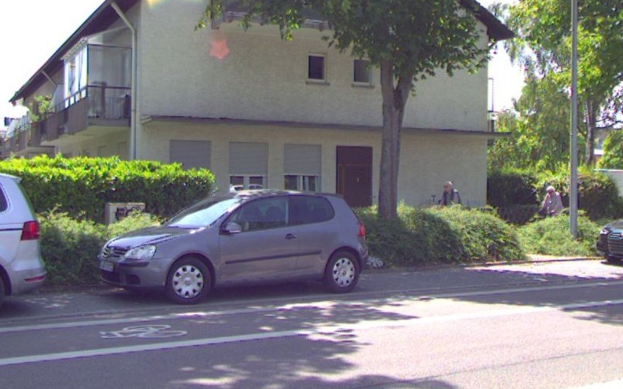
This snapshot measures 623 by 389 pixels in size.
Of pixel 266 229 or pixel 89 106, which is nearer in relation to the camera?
pixel 266 229

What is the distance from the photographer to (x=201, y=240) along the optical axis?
10.3m

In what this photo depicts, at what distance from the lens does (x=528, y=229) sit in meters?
19.4

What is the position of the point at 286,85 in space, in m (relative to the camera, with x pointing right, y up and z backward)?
(-0.78, 3.19, -23.51)

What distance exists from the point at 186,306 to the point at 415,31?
775 centimetres

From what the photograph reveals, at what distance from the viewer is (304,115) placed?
23.8 metres

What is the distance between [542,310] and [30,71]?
1284 inches

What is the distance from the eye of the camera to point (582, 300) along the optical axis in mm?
10546

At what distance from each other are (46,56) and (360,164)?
629 inches

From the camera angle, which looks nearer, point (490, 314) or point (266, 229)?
point (490, 314)

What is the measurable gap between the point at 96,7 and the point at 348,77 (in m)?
8.08

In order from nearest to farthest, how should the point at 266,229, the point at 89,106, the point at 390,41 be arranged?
1. the point at 266,229
2. the point at 390,41
3. the point at 89,106

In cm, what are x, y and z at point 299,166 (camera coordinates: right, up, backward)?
(-43, 81, -2385)

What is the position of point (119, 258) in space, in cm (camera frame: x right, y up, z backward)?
(-251, -80, -992)

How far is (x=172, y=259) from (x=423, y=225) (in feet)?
23.8

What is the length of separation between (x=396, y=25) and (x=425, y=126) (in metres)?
9.82

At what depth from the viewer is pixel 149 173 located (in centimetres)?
1695

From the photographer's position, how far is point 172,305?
9.61 m

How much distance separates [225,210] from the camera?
1061 centimetres

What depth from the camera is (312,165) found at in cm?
2404

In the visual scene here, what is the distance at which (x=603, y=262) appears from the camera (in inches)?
646

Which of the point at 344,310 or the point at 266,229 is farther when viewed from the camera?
the point at 266,229

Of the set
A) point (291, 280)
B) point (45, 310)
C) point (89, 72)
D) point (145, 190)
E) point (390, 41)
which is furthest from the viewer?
point (89, 72)
